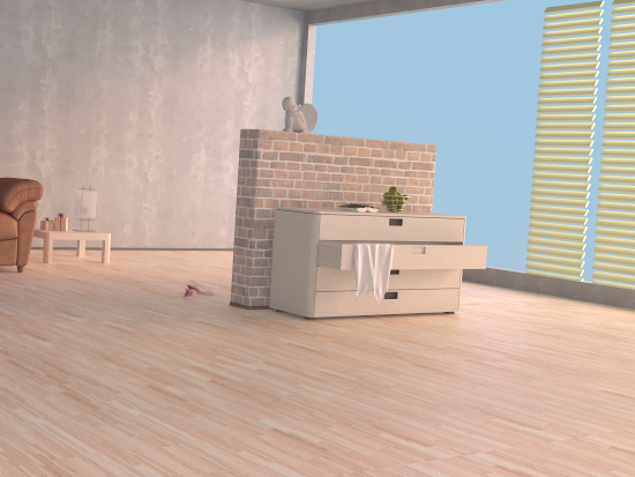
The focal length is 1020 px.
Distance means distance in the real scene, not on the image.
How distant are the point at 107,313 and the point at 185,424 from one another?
2.36m

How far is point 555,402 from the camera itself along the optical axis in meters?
3.96

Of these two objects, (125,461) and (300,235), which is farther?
(300,235)

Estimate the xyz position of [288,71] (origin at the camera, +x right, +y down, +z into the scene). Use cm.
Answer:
(-30, -171, 1043)

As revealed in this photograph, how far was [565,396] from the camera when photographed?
408 centimetres

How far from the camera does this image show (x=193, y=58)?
32.0 feet

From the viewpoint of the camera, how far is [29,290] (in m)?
6.23

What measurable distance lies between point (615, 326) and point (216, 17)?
17.3ft

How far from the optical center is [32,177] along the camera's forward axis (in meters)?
8.91

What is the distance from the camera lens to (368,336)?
528cm

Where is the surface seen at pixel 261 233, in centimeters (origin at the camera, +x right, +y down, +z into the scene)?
(-33, -3, 601)

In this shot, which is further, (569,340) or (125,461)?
(569,340)

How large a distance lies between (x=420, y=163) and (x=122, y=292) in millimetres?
2094

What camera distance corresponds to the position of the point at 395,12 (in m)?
9.36

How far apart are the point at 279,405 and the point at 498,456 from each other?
2.73 ft

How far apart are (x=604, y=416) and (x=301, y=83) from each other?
7.20m

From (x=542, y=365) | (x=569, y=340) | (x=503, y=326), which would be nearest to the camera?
(x=542, y=365)

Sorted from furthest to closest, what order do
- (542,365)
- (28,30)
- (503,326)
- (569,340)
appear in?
(28,30)
(503,326)
(569,340)
(542,365)

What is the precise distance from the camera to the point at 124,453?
2.89m

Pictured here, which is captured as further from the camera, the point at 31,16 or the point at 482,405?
the point at 31,16

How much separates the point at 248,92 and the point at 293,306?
187 inches

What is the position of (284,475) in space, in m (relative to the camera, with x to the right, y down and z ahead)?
(-0.09, 0.64, 2.78)

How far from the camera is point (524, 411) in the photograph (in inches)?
148
